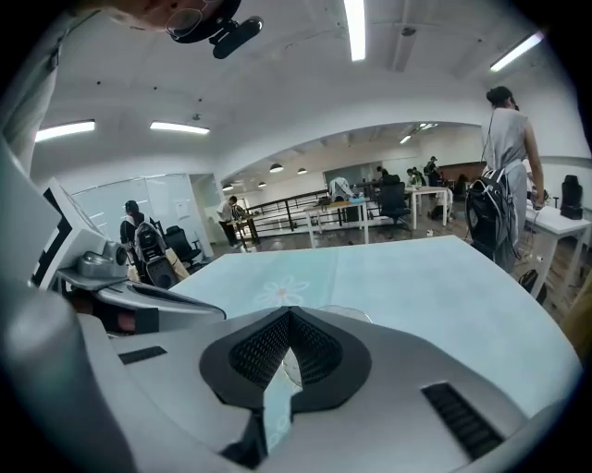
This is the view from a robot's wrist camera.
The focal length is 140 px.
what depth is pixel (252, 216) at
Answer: about 308 cm
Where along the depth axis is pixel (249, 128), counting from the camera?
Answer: about 280 cm
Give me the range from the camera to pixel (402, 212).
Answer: about 191 cm
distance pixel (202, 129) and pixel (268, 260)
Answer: about 301 cm
